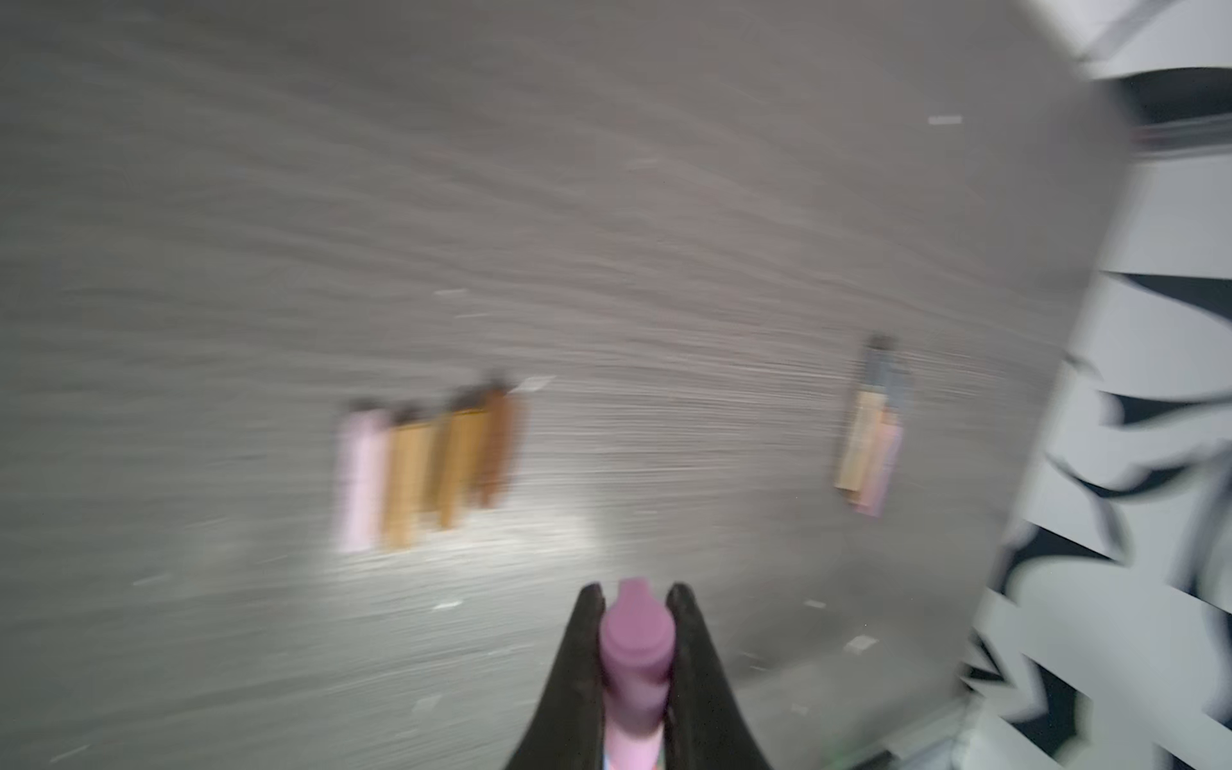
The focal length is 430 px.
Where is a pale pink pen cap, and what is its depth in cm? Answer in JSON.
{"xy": [635, 627], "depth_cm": 7.2}
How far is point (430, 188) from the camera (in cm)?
18.4
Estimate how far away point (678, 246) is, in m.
0.245
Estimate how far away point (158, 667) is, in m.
0.177
